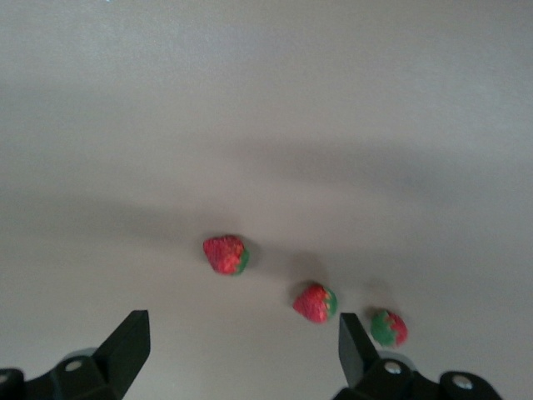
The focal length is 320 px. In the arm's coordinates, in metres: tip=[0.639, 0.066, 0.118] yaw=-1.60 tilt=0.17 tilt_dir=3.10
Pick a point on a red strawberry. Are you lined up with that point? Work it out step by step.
Red strawberry: pixel (226, 253)
Going straight down, the gripper lands at: (254, 233)
Offset right in the picture ≈ -0.022 m
Offset up in the picture ≈ -0.009 m
Picture right, in the arm's axes = (cos(yaw), sin(yaw)) = (cos(-1.60), sin(-1.60)) = (-0.029, -1.000)
Picture up, in the arm's axes = (-sin(yaw), cos(yaw)) = (1.000, -0.029)
Move = offset right × picture right + offset up × picture up = -0.022 × (-0.029, -1.000) + (-0.009) × (1.000, -0.029) = (-0.008, 0.022) m
Target = tip + move = (0.639, 0.066) + (-0.008, 0.022) = (0.631, 0.088) m
Distance to move = √((-0.008)² + 0.022²) = 0.023 m
Lined up (within 0.02 m)? 0.023 ≥ 0.02, so no
